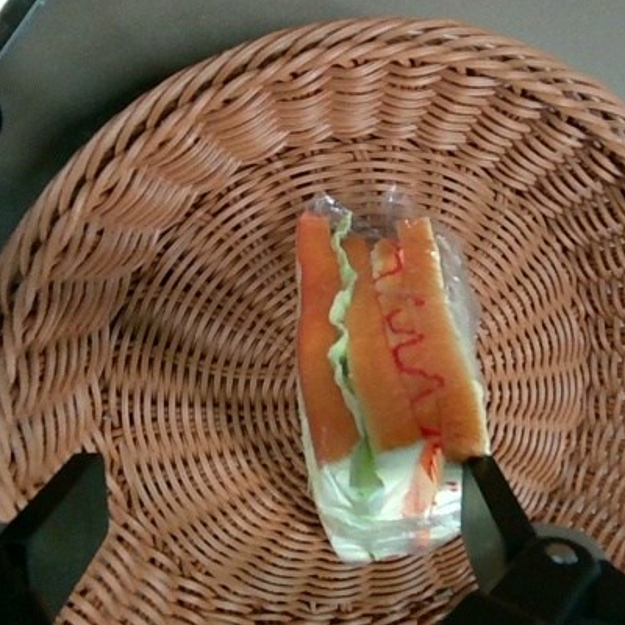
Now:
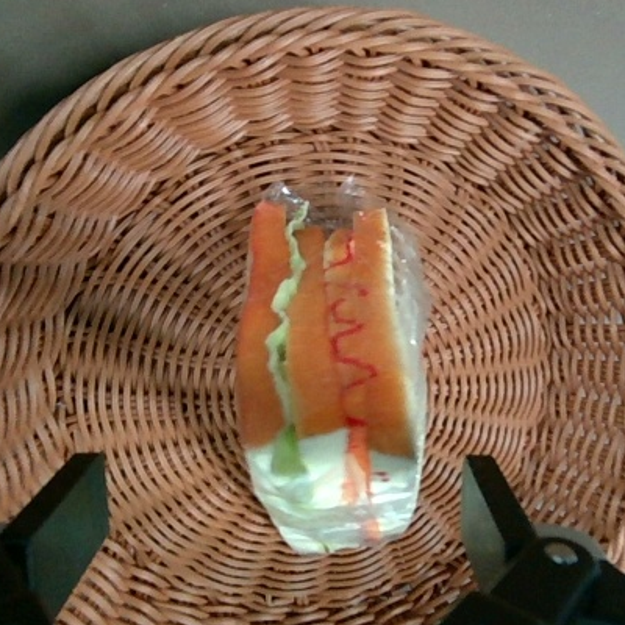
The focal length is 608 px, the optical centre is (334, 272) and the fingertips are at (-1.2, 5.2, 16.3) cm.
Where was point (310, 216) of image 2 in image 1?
[353, 226]
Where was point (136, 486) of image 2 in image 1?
[182, 497]
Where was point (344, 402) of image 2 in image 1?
[415, 413]
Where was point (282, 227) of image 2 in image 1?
[327, 237]
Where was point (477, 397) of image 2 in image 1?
[518, 402]
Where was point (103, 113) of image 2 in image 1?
[153, 130]
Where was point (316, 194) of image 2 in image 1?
[358, 203]
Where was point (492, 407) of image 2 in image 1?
[533, 411]
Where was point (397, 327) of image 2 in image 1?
[459, 336]
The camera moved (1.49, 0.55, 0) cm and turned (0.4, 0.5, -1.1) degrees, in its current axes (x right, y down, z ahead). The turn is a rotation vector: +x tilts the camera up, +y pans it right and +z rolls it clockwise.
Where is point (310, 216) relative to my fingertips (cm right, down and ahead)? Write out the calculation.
In image 1: (353, 226)
Lens distortion: small
Without the rotation = (353, 226) rotated by (-0.4, -0.5, 1.1) degrees = (349, 231)
Disparity in x = 349 − 310 = 39 px
Pixels from centre = 349 − 334 = 15 px
Depth = (focal length × move right − pixels from centre × move ahead) / disparity = (608 × 1.49 − 15 × 0) / 39 = (905.92 − 0) / 39 = 905.92 / 39 = 23.2 cm
Right of the camera = (x − centre x) × depth / focal length = (310 − 334) × 23.2 / 608 = -0.9 cm
Down from the camera = (y − centre y) × depth / focal length = (216 − 272) × 23.2 / 608 = -2.1 cm
From the fingertips = (right, down, depth) − fingertips = (-0.9, -2.1, 23.2) − (-1.2, 5.2, 16.3) = (0.3, -7.3, 6.9) cm
Between the fingers? no
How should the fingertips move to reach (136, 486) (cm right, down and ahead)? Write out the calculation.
In image 1: (182, 497)
Lens distortion: small
Without the rotation = (182, 497) rotated by (-0.4, -0.5, 1.1) degrees = (172, 499)
Disparity in x = 172 − 136 = 36 px
Pixels from centre = 172 − 334 = -162 px
Depth = (focal length × move right − pixels from centre × move ahead) / disparity = (608 × 1.49 − (-162) × 0) / 36 = (905.92 − 0) / 36 = 905.92 / 36 = 25.2 cm
Right of the camera = (x − centre x) × depth / focal length = (136 − 334) × 25.2 / 608 = -8.2 cm
Down from the camera = (y − centre y) × depth / focal length = (486 − 272) × 25.2 / 608 = 8.9 cm
From the fingertips = (right, down, depth) − fingertips = (-8.2, 8.9, 25.2) − (-1.2, 5.2, 16.3) = (-7.0, 3.7, 8.9) cm
Between the fingers? no
